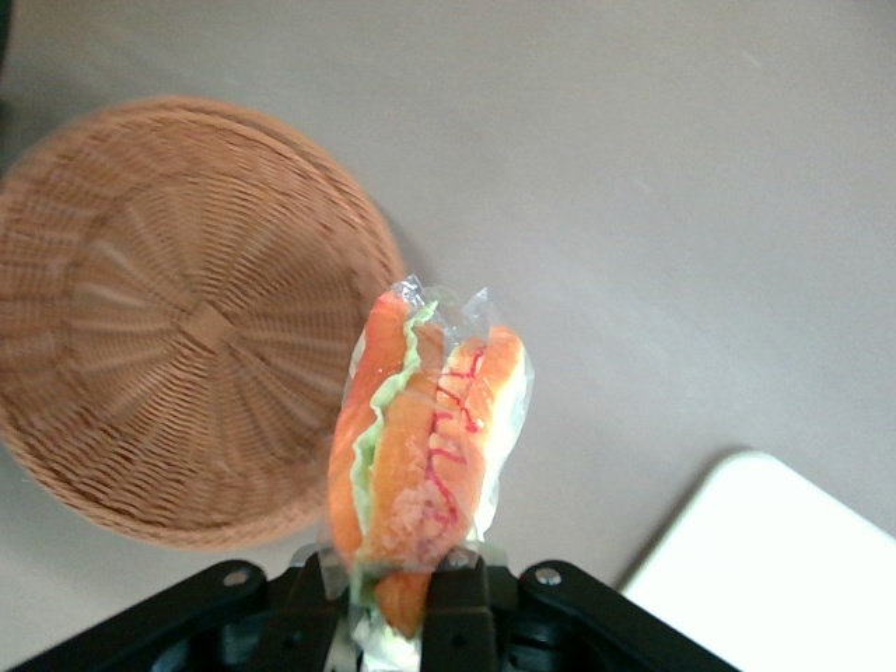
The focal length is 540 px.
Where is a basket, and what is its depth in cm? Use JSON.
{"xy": [170, 315], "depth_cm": 38.6}
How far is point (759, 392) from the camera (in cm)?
40.2
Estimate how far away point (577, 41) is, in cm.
37.3
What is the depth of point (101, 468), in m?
0.382
